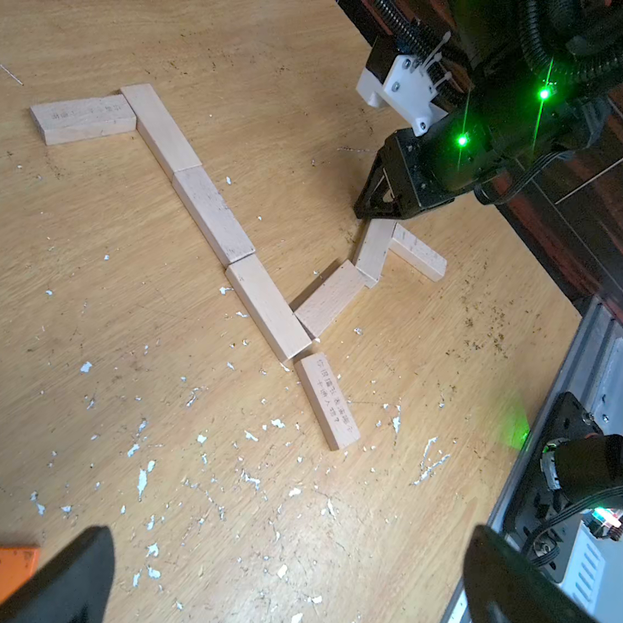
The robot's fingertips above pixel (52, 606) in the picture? yes
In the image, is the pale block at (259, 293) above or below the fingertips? above
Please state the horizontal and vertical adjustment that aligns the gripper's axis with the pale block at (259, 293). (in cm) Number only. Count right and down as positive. [-1.8, 2.5]
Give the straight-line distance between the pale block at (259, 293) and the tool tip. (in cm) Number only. 23.7
